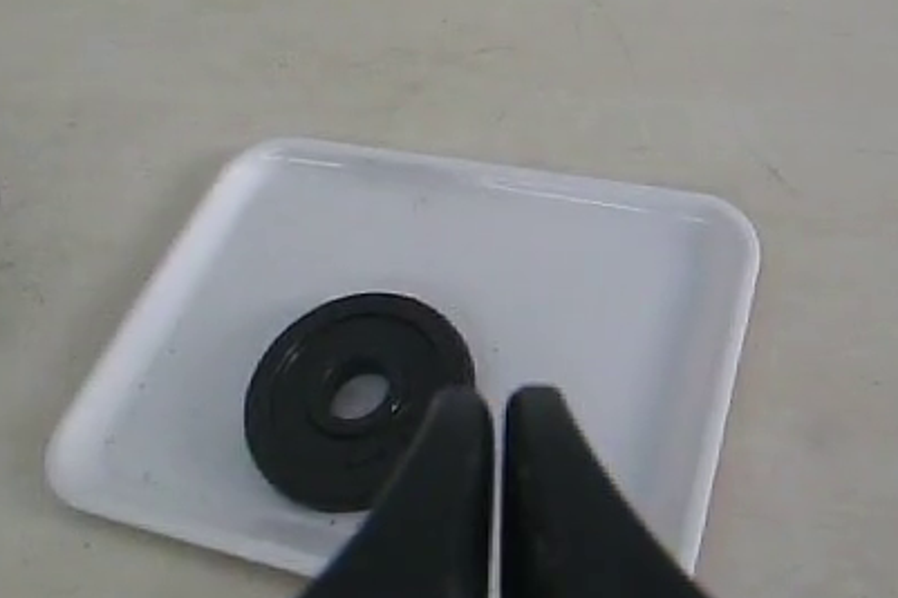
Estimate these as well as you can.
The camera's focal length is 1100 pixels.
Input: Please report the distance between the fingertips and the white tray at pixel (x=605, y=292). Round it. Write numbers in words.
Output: thirty-five centimetres
